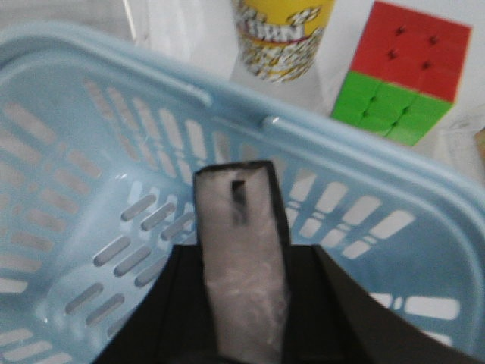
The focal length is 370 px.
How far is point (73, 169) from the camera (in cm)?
31.7
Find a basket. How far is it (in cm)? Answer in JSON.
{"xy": [227, 102], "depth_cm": 20.4}
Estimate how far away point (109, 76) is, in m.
0.22
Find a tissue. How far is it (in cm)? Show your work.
Position in the image: (241, 243)
Edge pixels: (203, 271), (283, 260)
Apparent span = sqrt((283 - 203)**2 + (271 - 260)**2) = 81 px
True span ~ 2.1 cm
Depth = focal length * true span / apparent span = 370 * 2.1 / 81 = 9.6 cm
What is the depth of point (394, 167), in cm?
18.5
